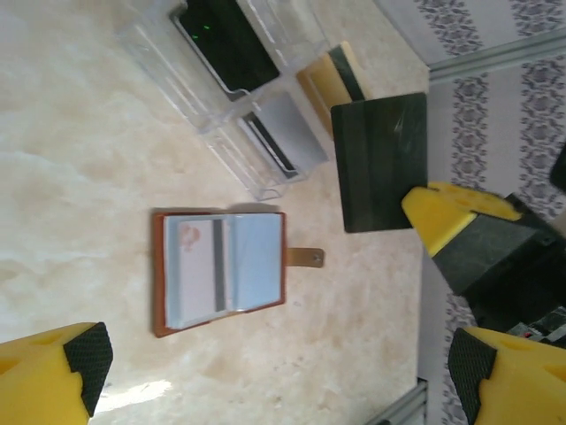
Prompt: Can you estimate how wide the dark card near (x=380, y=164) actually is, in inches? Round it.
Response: 2in

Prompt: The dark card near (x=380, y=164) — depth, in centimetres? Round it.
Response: 21cm

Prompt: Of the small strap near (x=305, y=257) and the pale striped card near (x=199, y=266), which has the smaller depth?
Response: the pale striped card

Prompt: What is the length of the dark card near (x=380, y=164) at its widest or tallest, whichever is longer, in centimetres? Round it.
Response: 8cm

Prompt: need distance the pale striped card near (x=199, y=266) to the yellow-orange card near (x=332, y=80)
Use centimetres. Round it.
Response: 21cm

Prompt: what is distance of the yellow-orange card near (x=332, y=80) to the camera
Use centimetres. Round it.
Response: 32cm

